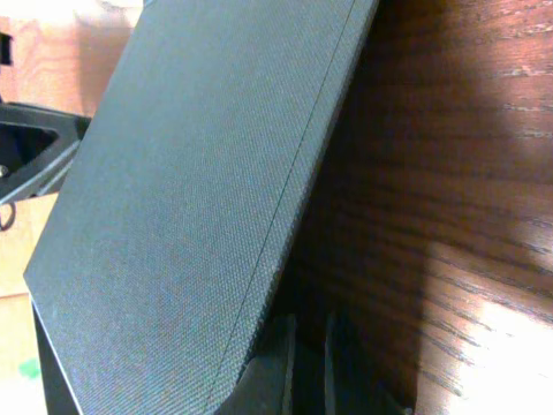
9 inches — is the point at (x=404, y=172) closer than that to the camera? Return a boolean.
true
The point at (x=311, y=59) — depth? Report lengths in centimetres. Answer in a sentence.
The point at (x=311, y=59) lies at roughly 9.9 centimetres from the camera.
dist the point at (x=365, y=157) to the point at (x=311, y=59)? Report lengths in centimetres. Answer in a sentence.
The 3D distance between the point at (x=365, y=157) and the point at (x=311, y=59) comes to 3.8 centimetres.
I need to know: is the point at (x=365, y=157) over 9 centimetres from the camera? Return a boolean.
true
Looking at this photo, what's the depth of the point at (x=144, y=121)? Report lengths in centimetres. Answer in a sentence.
The point at (x=144, y=121) is at a depth of 16.8 centimetres.
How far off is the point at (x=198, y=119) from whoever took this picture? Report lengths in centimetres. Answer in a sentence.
The camera is separated from the point at (x=198, y=119) by 13.3 centimetres.
